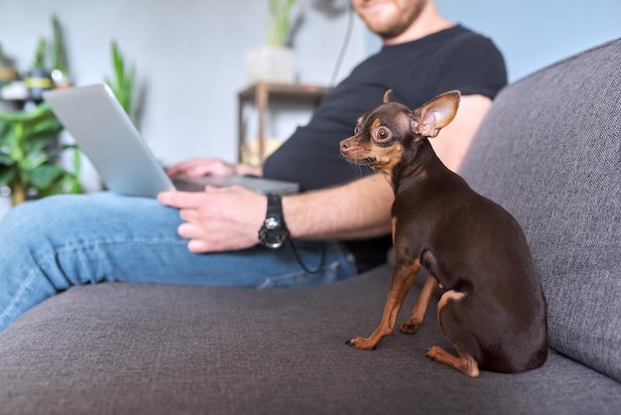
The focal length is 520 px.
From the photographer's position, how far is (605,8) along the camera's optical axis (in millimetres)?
1143

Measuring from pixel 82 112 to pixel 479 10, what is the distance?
133 cm

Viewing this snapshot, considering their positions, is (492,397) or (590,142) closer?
(492,397)

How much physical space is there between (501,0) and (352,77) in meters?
0.63

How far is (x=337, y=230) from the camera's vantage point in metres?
1.06

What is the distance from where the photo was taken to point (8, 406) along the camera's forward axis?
495 millimetres

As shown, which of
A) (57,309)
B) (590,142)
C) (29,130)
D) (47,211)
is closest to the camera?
(590,142)

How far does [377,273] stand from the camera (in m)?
1.20

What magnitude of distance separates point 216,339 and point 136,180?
0.60 meters

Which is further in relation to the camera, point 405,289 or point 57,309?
point 57,309

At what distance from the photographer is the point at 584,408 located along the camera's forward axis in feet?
1.77

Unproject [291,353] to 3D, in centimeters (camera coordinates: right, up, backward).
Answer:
(-2, -19, -66)

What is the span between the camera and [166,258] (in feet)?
3.53

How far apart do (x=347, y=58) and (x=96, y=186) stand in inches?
68.0

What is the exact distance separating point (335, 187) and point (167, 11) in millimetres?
2449

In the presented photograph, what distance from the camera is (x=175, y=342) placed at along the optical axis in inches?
27.6

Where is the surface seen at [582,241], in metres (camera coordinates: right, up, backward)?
(0.35, -0.04, -0.66)

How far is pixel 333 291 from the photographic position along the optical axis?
1.04 metres

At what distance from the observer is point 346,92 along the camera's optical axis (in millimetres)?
1302

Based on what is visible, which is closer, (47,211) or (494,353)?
(494,353)

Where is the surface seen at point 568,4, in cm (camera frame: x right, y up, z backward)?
(64, 50, -128)

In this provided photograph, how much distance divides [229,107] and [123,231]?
2.26 meters

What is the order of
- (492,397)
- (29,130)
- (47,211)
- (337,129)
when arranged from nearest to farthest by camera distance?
(492,397)
(47,211)
(337,129)
(29,130)
